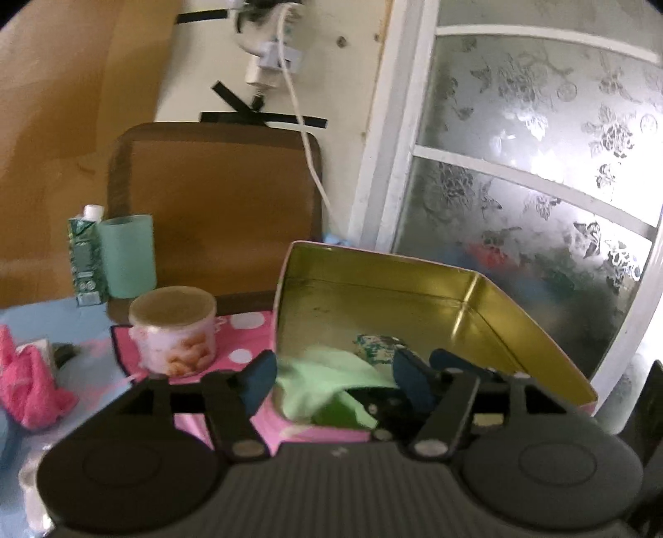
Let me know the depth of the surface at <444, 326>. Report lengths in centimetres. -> 42.0
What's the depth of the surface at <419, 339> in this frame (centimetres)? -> 37.7
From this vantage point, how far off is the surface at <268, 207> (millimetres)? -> 493
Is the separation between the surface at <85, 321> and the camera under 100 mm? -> Nope.
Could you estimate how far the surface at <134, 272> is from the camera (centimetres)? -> 34.1
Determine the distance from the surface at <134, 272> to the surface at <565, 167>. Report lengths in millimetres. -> 625
